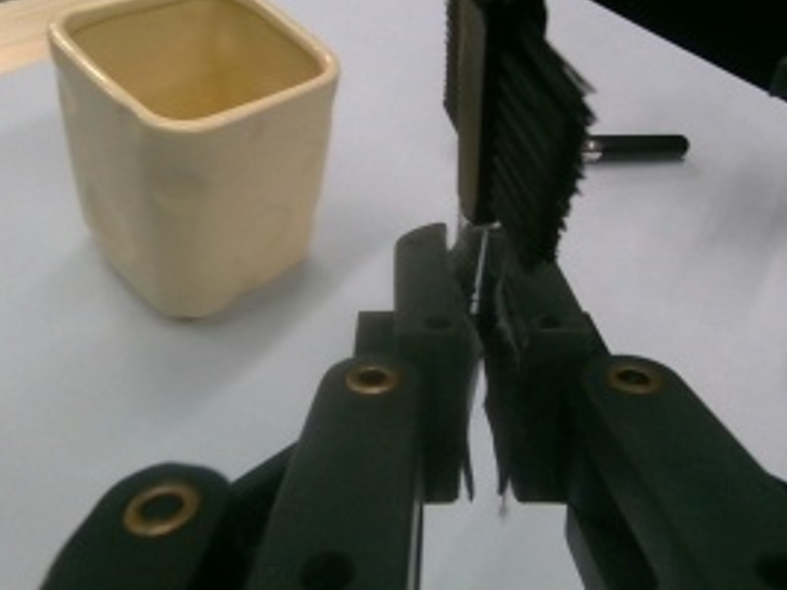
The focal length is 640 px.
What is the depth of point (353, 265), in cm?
31.4
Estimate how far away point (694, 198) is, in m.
0.419
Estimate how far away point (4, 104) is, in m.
0.334
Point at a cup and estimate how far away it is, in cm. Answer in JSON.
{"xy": [195, 77], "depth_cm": 27.9}
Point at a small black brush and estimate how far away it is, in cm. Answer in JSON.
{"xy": [515, 92], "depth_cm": 7.4}
